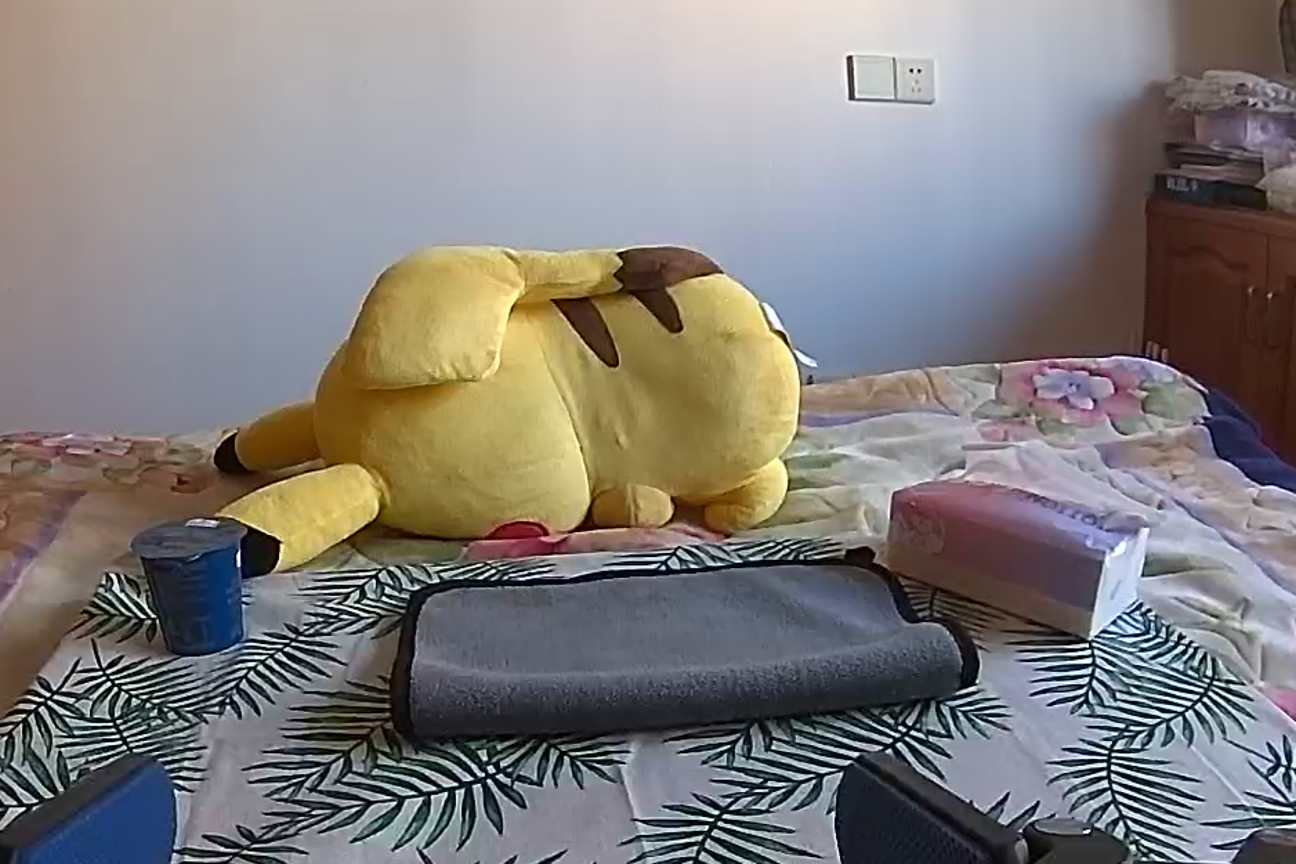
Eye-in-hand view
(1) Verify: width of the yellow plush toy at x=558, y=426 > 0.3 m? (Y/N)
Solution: N.
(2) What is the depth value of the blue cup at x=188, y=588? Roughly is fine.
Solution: Approximately 56 cm.
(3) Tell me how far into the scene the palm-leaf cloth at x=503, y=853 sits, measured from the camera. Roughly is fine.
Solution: Approximately 40 cm.
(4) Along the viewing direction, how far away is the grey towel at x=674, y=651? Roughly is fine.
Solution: Approximately 54 cm.
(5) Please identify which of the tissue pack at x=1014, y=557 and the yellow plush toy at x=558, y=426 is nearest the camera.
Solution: The tissue pack.
